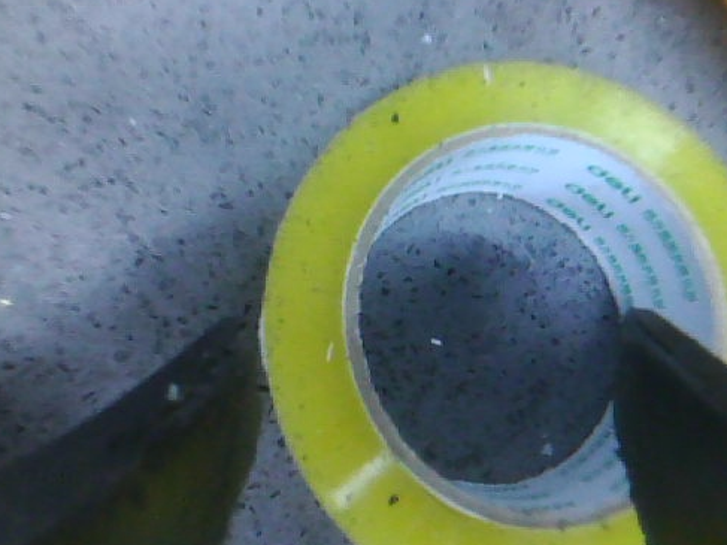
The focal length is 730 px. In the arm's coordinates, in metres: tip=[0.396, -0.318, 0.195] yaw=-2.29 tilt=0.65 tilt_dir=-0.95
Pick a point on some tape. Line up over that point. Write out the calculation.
Tape: at (560, 139)
Where the gripper would land: (375, 398)
Error right in the image ≈ 0.032 m
Error up in the image ≈ 0.056 m
Image right, in the arm's axes = (cos(yaw), sin(yaw)) = (cos(-2.29), sin(-2.29)) = (-0.659, -0.752)
Image up, in the arm's axes = (-sin(yaw), cos(yaw)) = (0.752, -0.659)
Move = error right × image right + error up × image up = 0.032 × (-0.659, -0.752) + 0.056 × (0.752, -0.659) = (0.021, -0.061) m
Target = tip + move = (0.396, -0.318) + (0.021, -0.061) = (0.417, -0.379) m
Distance to move = √(0.021² + (-0.061)²) = 0.065 m
Lined up before the move (within 0.02 m)? 0.065 ≥ 0.02, so no
